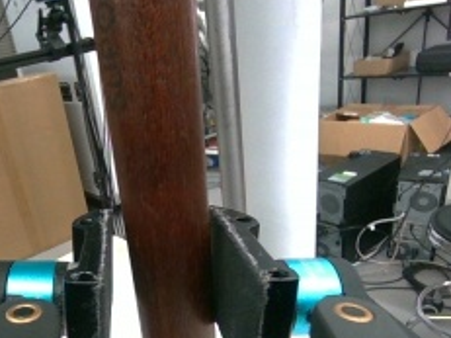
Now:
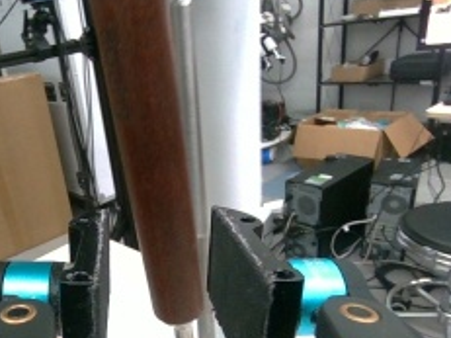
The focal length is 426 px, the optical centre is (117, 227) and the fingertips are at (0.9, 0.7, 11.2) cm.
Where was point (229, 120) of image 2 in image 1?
[277, 113]
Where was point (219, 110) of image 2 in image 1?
[265, 102]
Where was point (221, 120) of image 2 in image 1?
[267, 113]
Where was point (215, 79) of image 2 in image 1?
[262, 69]
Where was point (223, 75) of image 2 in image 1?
[272, 64]
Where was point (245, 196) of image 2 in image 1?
[292, 193]
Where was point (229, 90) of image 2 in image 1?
[278, 81]
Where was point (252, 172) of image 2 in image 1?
[306, 168]
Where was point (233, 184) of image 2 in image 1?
[280, 181]
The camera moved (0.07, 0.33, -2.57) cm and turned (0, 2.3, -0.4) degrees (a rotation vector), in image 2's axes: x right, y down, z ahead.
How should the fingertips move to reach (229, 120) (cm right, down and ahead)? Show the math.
Match in image 1: (277, 113)
Lens distortion: small
With the camera's turn undone = (277, 113) rotated by (0, -2.3, 0.4) degrees = (259, 116)
Parallax in x = 259 - 229 = 30 px
Pixels from centre = 259 - 117 = 142 px
Depth = (focal length × move right - pixels from centre × move ahead) / parallax = (426 × 0.07 - 142 × (-2.57)) / 30 = (29.82 - (-364.94)) / 30 = 394.76 / 30 = 13.2 cm
Right of the camera = (x - centre x) × depth / focal length = (229 - 117) × 13.2 / 426 = 3.5 cm
Down from the camera = (y - centre y) × depth / focal length = (120 - 227) × 13.2 / 426 = -3.3 cm
Offset = (right, down, depth) - fingertips = (3.5, -3.3, 13.2) - (0.9, 0.7, 11.2) = (2.6, -4.0, 2.0) cm
Is that point where the fingertips would close? no
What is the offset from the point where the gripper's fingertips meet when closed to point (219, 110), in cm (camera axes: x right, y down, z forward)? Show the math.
Match in image 1: (265, 102)
Lens distortion: small
With the camera's turn undone = (265, 102) rotated by (0, -2.3, 0.4) degrees = (247, 105)
Parallax in x = 247 - 219 = 28 px
Pixels from centre = 247 - 117 = 130 px
Depth = (focal length × move right - pixels from centre × move ahead) / parallax = (426 × 0.07 - 130 × (-2.57)) / 28 = (29.82 - (-334.1)) / 28 = 363.92 / 28 = 13.0 cm
Right of the camera = (x - centre x) × depth / focal length = (219 - 117) × 13.0 / 426 = 3.1 cm
Down from the camera = (y - centre y) × depth / focal length = (110 - 227) × 13.0 / 426 = -3.6 cm
Offset = (right, down, depth) - fingertips = (3.1, -3.6, 13.0) - (0.9, 0.7, 11.2) = (2.2, -4.3, 1.8) cm
Is that point where the fingertips would close? no
